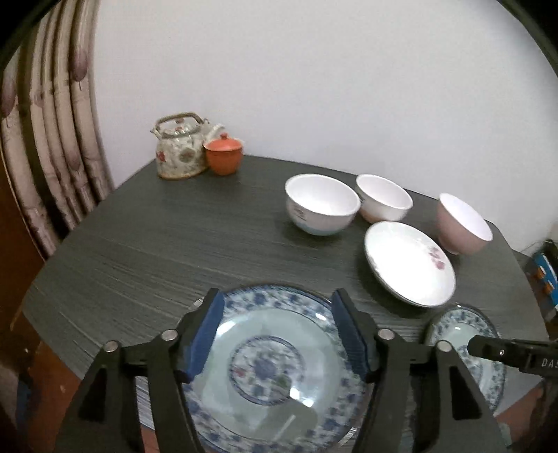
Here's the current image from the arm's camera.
Q: Can you see the floral teapot?
A: yes
Q: Roughly how far is the orange lidded cup @ column 223, row 152 from the point at column 122, row 115 in the actual scene, in millimeters?
A: 497 millimetres
Q: Let me know whether the point at column 134, row 325 is farther from the camera than 290 millimetres.
A: no
